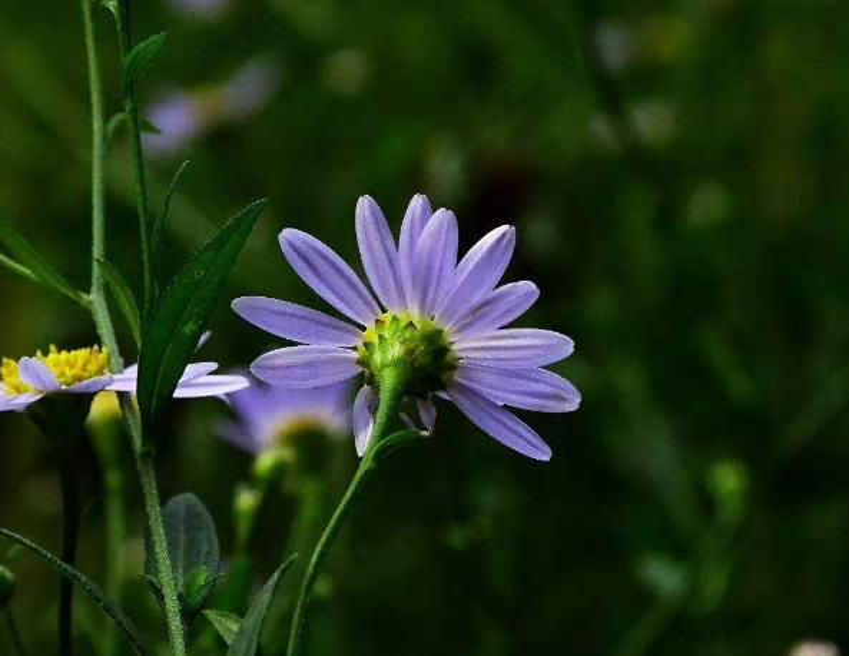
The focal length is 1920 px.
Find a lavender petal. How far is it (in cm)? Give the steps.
Position in the image: (297, 322)
Edge pixels: (232, 304), (360, 338)
Span in the image = sqrt((360 - 232)^2 + (338 - 304)^2) = 132 px
Physical span ≈ 1.1 cm
Depth = focal length * physical span / span in the image = 1920 * 1.1 / 132 = 16.0 cm
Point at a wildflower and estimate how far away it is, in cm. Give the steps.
Position in the image: (417, 327)
Edge pixels: (239, 298), (577, 393)
Span in the image = sqrt((577 - 239)^2 + (393 - 298)^2) = 351 px
Physical span ≈ 3.1 cm
Depth = focal length * physical span / span in the image = 1920 * 3.1 / 351 = 17.0 cm
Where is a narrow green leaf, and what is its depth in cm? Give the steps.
Position in the image: (188, 315)
Edge pixels: (145, 433), (256, 201)
Span in the image = sqrt((256 - 145)^2 + (433 - 201)^2) = 257 px
Physical span ≈ 2.1 cm
Depth = focal length * physical span / span in the image = 1920 * 2.1 / 257 = 15.7 cm
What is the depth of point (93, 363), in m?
0.189
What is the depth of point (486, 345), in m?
0.167
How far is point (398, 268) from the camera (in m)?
0.171
